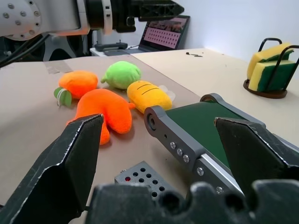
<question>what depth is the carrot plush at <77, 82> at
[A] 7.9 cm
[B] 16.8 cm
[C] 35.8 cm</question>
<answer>C</answer>
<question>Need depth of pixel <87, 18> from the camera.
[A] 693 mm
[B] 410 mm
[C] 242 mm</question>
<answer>C</answer>
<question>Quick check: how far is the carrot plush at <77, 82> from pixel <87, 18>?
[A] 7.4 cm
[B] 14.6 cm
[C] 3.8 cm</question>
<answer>B</answer>
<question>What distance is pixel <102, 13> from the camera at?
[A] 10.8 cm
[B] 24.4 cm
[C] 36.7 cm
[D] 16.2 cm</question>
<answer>B</answer>
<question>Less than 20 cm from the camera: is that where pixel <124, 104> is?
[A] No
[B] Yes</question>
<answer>A</answer>
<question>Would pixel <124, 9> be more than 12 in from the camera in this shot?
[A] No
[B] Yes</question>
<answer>A</answer>
